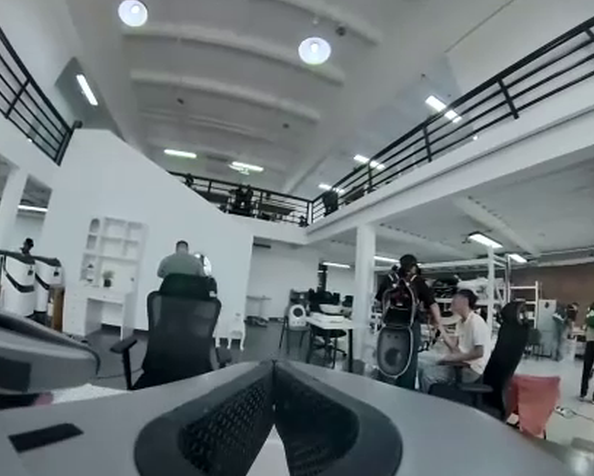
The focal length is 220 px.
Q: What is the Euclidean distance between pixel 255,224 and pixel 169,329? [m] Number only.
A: 4.33
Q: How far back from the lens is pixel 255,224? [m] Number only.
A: 5.45
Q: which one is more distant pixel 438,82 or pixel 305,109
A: pixel 305,109
